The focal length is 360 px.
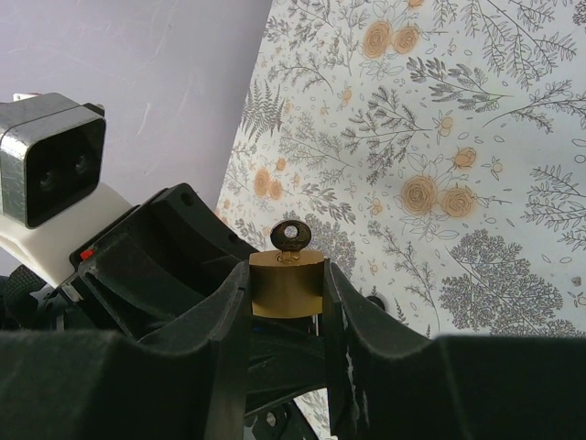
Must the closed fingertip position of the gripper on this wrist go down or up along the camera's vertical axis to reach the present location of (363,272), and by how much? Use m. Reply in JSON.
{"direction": "down", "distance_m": 0.036}

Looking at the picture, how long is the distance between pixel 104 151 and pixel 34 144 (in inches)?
20.00

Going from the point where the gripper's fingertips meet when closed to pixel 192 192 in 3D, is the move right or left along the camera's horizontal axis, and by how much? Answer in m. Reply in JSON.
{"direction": "left", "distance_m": 0.053}

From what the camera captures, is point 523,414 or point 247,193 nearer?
point 523,414

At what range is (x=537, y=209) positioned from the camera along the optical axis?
272mm

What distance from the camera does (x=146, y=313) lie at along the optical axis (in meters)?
0.153

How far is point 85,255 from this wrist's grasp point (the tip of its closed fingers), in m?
0.088

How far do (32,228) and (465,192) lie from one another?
1.020ft

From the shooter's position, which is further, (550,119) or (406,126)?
(406,126)

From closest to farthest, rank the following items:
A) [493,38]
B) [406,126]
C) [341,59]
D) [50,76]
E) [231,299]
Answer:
[231,299] < [493,38] < [406,126] < [341,59] < [50,76]

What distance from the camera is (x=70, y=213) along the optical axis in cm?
16.2

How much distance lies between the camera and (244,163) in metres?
0.610

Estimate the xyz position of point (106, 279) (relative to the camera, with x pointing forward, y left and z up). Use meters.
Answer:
(0.136, 0.071, -0.021)

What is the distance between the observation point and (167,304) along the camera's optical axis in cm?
14.5

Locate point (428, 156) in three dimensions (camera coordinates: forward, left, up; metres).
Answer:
(0.344, -0.129, 0.065)

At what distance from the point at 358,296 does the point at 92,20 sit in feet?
1.843

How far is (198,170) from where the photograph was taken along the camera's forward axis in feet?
2.248

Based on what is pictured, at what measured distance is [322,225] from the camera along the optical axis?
45.9 cm

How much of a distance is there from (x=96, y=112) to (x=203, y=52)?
487mm

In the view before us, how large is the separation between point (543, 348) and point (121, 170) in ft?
2.174

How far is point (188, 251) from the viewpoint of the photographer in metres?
0.185

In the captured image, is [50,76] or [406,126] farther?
[50,76]

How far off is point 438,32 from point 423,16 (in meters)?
0.027

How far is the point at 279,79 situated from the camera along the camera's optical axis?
533 mm

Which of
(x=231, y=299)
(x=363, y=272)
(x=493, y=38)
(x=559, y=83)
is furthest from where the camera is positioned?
(x=363, y=272)

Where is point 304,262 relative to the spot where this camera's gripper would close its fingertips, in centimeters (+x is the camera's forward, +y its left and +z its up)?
(-1.2, -0.6, 0.5)

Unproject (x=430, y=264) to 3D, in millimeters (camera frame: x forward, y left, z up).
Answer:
(341, -131, -38)
